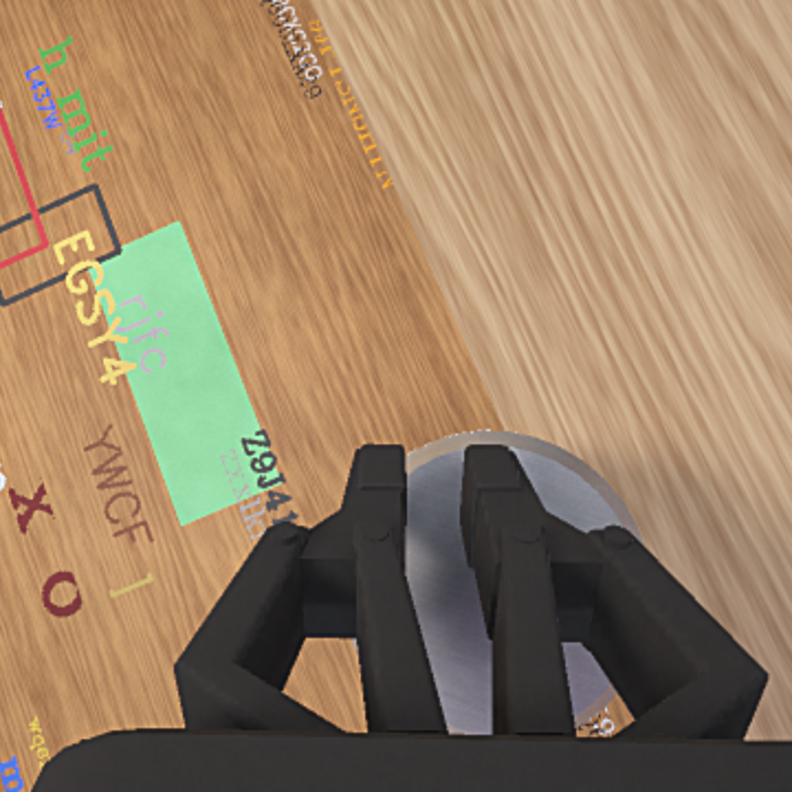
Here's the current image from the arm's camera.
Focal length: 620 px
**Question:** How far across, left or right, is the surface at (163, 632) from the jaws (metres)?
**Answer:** left 0.102

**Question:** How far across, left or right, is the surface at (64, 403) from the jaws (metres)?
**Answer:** left 0.153

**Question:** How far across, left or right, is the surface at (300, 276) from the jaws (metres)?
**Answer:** left 0.047

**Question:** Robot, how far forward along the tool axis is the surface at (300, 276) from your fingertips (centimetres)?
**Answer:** 15.5

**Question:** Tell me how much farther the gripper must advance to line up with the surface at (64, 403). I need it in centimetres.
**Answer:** 13.2

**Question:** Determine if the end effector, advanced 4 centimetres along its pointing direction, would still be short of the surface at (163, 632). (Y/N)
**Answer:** Y

